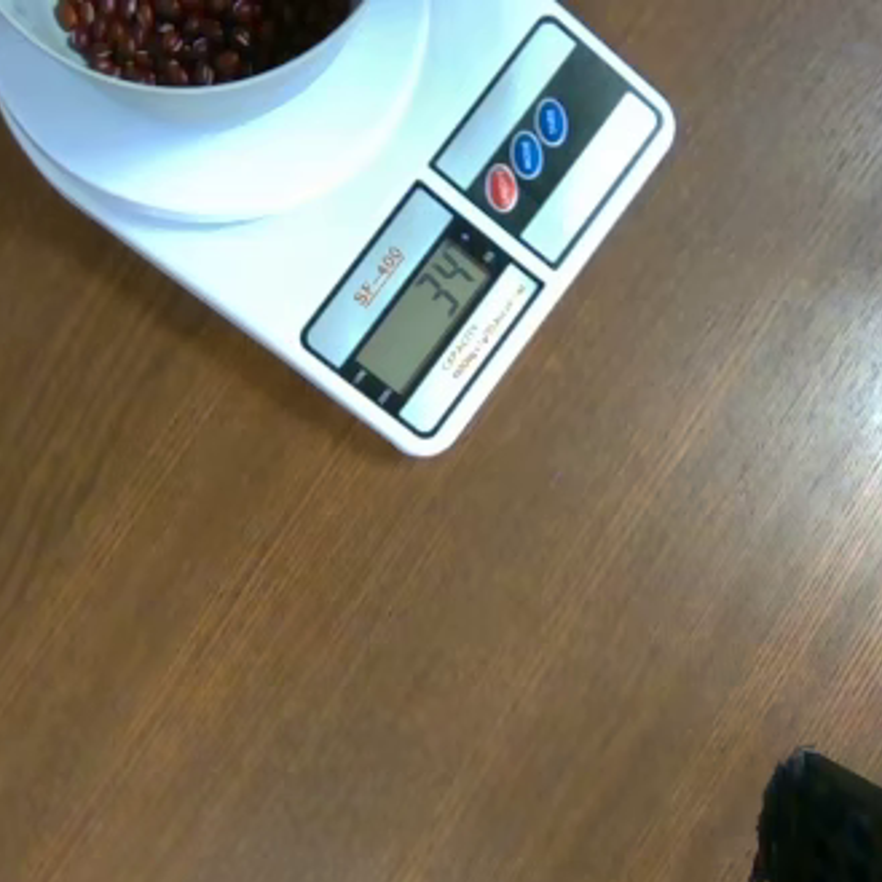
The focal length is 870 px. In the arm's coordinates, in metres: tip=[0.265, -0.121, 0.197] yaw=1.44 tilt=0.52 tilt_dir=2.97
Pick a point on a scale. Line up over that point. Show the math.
Scale: at (384, 218)
Spot straight below the gripper: (354, 618)
Offset right in the image ≈ 0.009 m
Offset up in the image ≈ 0.133 m
Image right, in the arm's axes = (cos(yaw), sin(yaw)) = (cos(1.44), sin(1.44)) = (0.130, 0.991)
Image up, in the arm's axes = (-sin(yaw), cos(yaw)) = (-0.991, 0.130)
Move = offset right × image right + offset up × image up = 0.009 × (0.130, 0.991) + 0.133 × (-0.991, 0.130) = (-0.131, 0.026) m
New position = tip + move = (0.265, -0.121) + (-0.131, 0.026) = (0.134, -0.095) m
Distance to move = √((-0.131)² + 0.026²) = 0.134 m
Already lined up (within 0.02 m)? 0.134 ≥ 0.02, so no
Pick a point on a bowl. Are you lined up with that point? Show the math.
Bowl: at (223, 105)
Spot straight below the gripper: (354, 618)
Offset right in the image ≈ -0.037 m
Offset up in the image ≈ 0.146 m
Image right, in the arm's axes = (cos(yaw), sin(yaw)) = (cos(1.44), sin(1.44)) = (0.130, 0.991)
Image up, in the arm's axes = (-sin(yaw), cos(yaw)) = (-0.991, 0.130)
Move = offset right × image right + offset up × image up = -0.037 × (0.130, 0.991) + 0.146 × (-0.991, 0.130) = (-0.149, -0.018) m
New position = tip + move = (0.265, -0.121) + (-0.149, -0.018) = (0.116, -0.139) m
Distance to move = √((-0.149)² + (-0.018)²) = 0.150 m
Lined up (within 0.02 m)? 0.150 ≥ 0.02, so no
